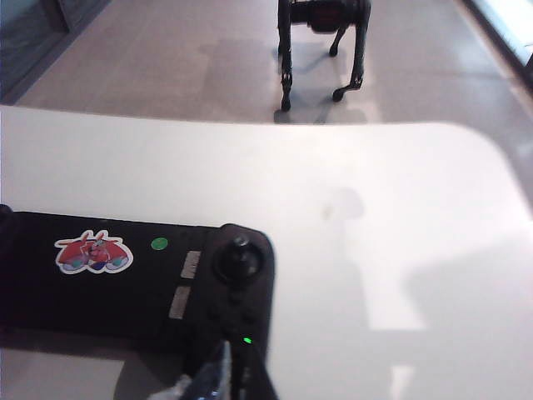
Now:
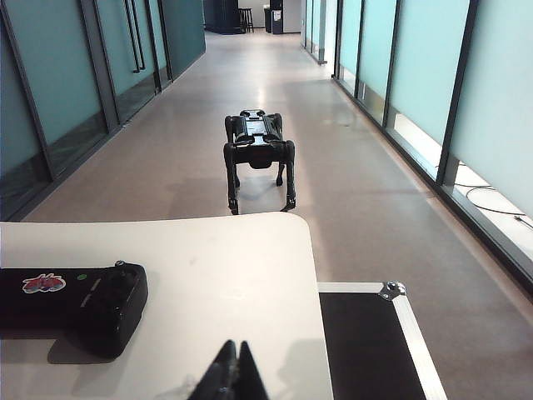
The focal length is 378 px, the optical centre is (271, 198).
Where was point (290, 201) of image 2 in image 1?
[355, 80]
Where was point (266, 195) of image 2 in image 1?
[317, 68]
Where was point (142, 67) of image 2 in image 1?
out of view
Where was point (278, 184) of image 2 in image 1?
[332, 55]
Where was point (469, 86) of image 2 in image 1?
out of view
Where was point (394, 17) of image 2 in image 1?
out of view
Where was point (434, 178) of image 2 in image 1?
[523, 62]
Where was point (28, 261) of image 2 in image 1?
[58, 185]
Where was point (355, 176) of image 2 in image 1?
[424, 50]
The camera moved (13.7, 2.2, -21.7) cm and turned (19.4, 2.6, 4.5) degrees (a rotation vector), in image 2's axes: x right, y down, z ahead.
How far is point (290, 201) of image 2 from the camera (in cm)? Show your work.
In image 1: (355, 80)
Lens distortion: small
Without the rotation = (355, 80) rotated by (-19.4, -2.6, -4.5) degrees = (329, 207)
Shift in x = 329 - 290 = 39 px
Pixels from centre = 329 - 271 = 58 px
Depth = (focal length * move right - pixels from centre * move ahead) / shift = (378 * 13.7 - 58 * (-21.7)) / 39 = (5178.6 - (-1258.6)) / 39 = 6437.2 / 39 = 165.1 cm
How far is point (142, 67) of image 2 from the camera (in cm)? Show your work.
In image 1: out of view, so can't triangulate
Estimated depth ~ 366.3 cm
